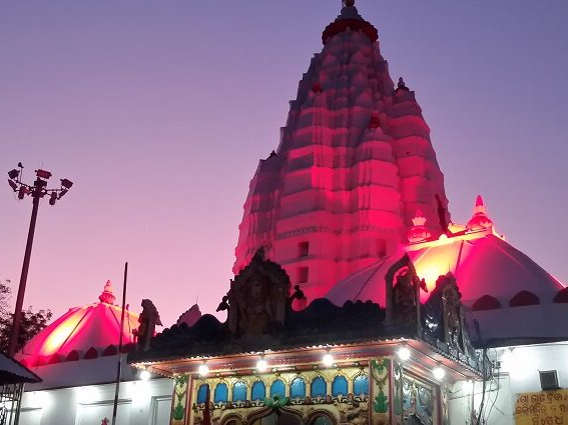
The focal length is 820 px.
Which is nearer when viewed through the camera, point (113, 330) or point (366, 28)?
point (113, 330)

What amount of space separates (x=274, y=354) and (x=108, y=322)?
15.6 meters

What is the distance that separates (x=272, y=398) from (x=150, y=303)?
4.25m

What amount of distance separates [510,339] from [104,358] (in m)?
14.5

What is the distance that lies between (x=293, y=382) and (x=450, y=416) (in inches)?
158

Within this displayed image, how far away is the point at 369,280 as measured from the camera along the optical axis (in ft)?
82.2

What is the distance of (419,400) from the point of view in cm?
1848

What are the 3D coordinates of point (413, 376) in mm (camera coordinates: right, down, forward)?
(2865, 3649, 18428)

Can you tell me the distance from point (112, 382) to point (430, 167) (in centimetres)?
1985

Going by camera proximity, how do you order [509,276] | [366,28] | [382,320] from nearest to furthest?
1. [382,320]
2. [509,276]
3. [366,28]

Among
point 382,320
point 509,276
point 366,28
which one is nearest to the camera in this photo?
point 382,320

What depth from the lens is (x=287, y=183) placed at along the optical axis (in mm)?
39281

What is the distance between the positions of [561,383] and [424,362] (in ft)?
11.1

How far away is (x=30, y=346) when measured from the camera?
32.0 m

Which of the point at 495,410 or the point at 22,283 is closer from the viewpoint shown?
the point at 495,410

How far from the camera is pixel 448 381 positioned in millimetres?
19908

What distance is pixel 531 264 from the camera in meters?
24.3

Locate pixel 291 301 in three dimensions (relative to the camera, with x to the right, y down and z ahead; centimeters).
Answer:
(16, 203, 1877)

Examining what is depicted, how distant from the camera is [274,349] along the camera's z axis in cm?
1809

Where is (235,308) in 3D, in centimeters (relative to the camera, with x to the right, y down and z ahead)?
(-113, 225, 1920)

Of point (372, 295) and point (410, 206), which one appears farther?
point (410, 206)

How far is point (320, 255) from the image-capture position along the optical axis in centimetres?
3626

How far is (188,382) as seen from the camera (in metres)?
20.2
